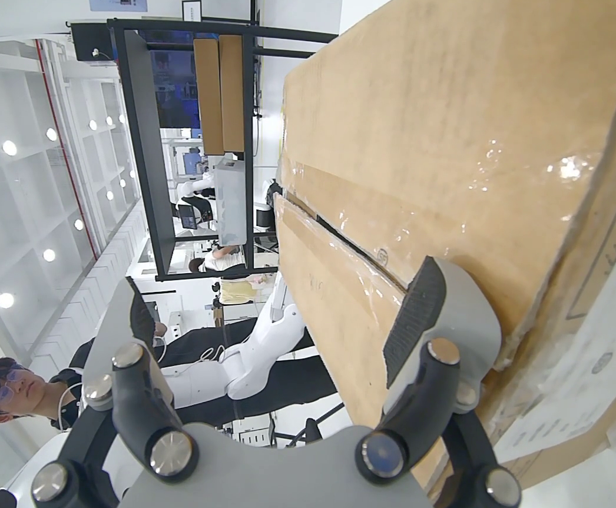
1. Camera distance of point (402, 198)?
0.134 m
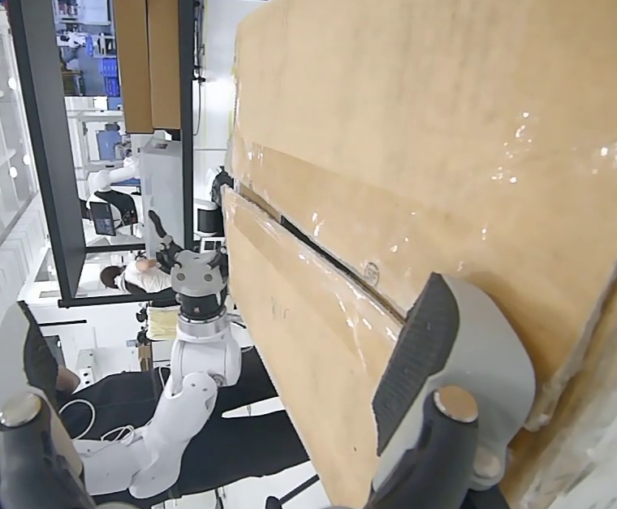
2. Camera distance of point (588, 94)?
0.076 m
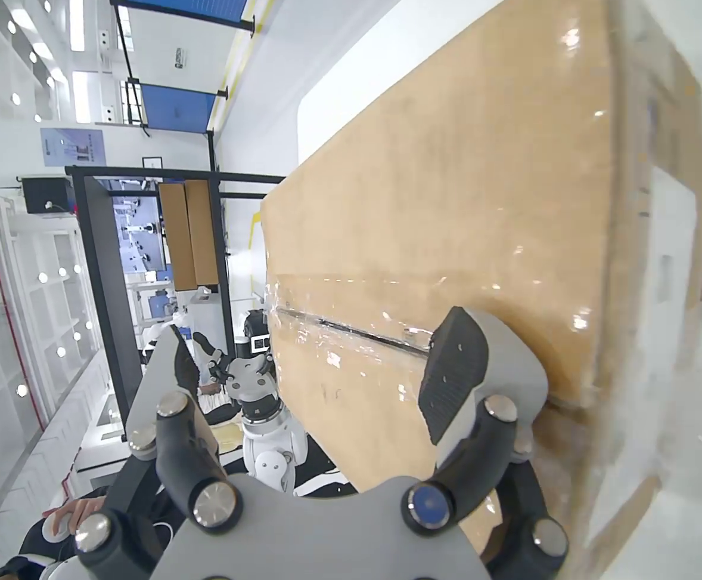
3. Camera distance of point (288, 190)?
0.251 m
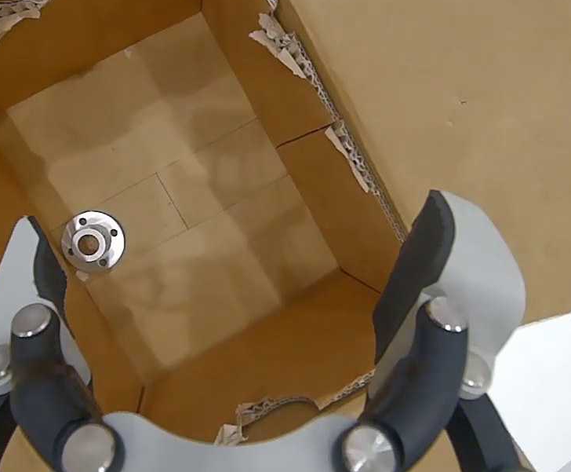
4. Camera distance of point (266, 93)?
0.296 m
